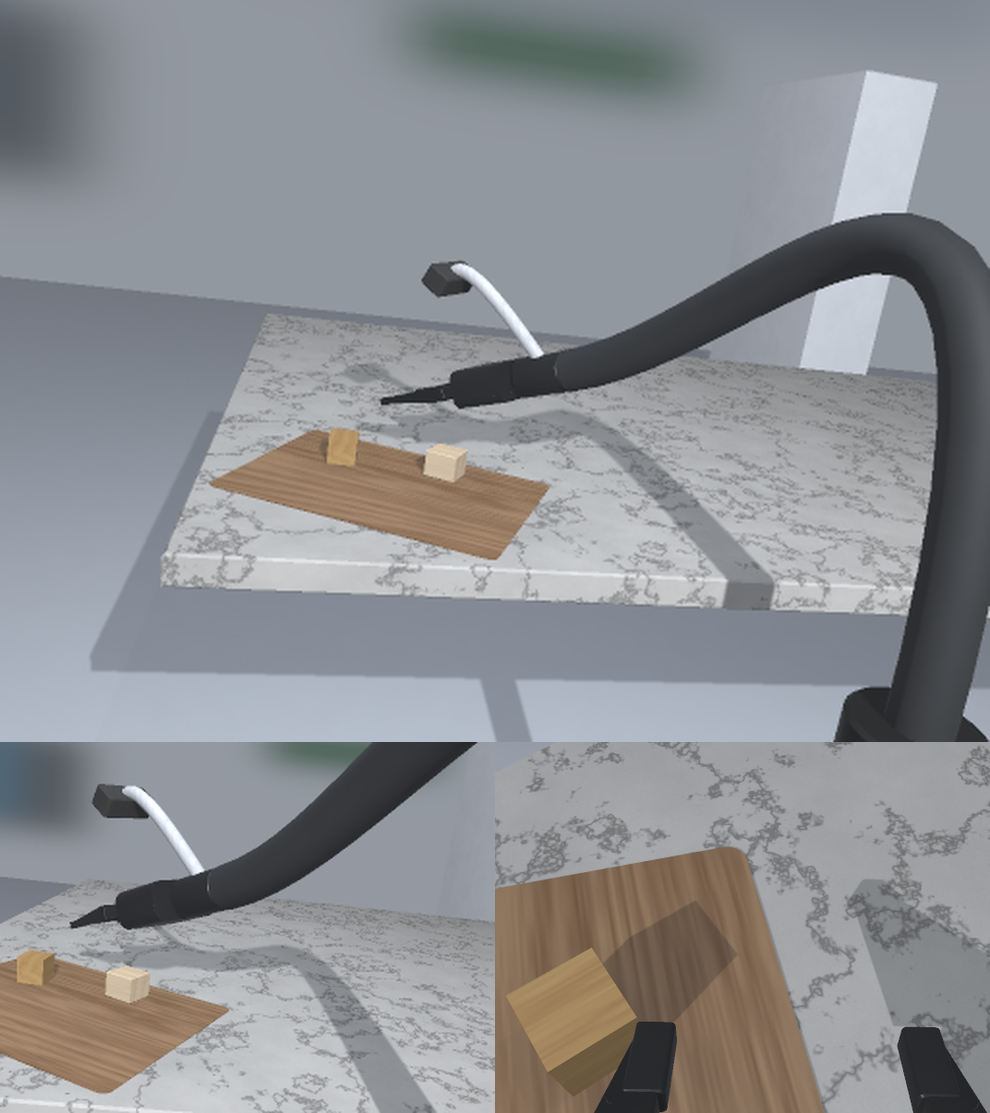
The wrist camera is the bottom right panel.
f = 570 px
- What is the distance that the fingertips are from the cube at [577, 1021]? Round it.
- About 7 cm straight-line.
